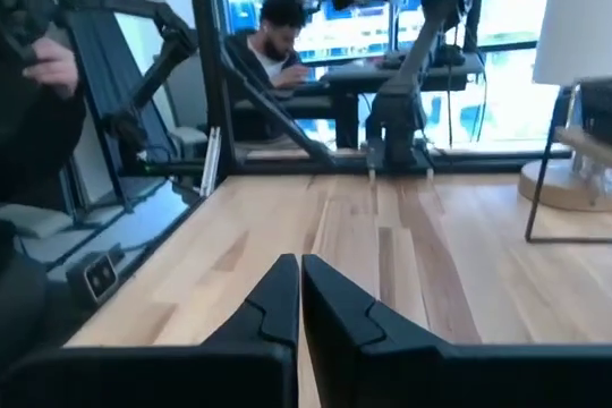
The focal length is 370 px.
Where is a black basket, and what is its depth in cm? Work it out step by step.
Location: (601, 92)
Edge pixels: (602, 81), (602, 142)
Size in pixels = 142 - 81 = 61 px
True size ~ 5.7 cm
Depth = focal length * true size / size in pixels = 370 * 5.7 / 61 = 34.6 cm
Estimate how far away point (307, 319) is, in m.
0.092
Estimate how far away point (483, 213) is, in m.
0.546
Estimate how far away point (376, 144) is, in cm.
82.6
